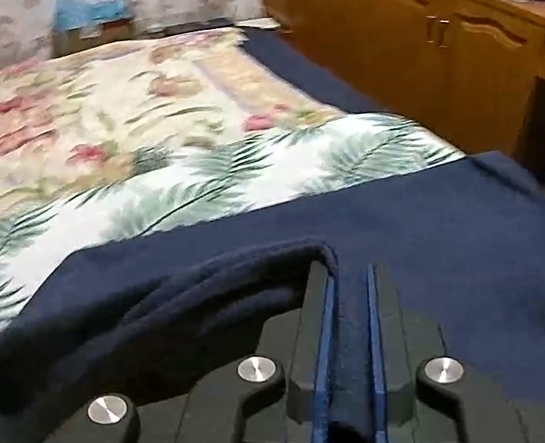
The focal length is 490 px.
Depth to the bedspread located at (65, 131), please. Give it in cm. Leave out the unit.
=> 96.5
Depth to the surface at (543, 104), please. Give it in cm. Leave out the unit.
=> 126.5
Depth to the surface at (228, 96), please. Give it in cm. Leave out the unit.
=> 108.4
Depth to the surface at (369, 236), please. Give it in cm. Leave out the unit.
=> 29.6
